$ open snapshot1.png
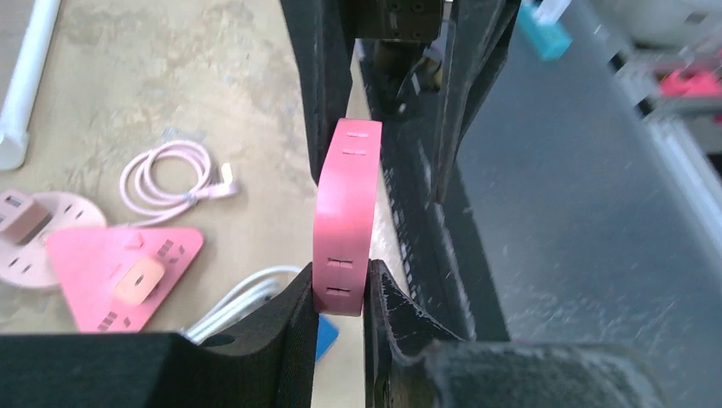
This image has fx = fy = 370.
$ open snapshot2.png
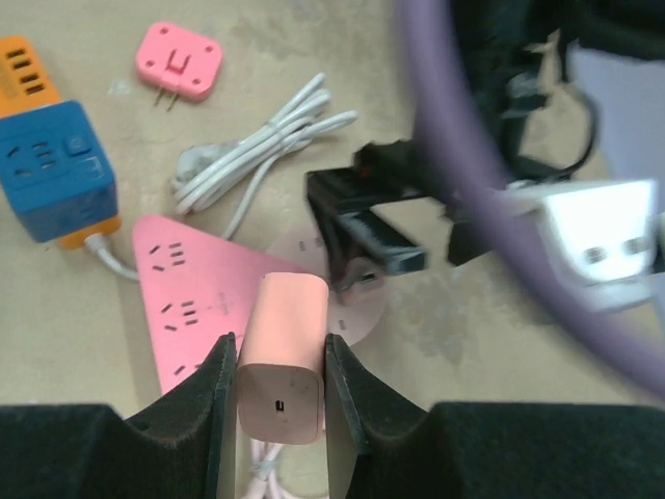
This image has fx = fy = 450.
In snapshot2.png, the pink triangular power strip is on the left.
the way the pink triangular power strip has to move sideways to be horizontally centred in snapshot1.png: right.
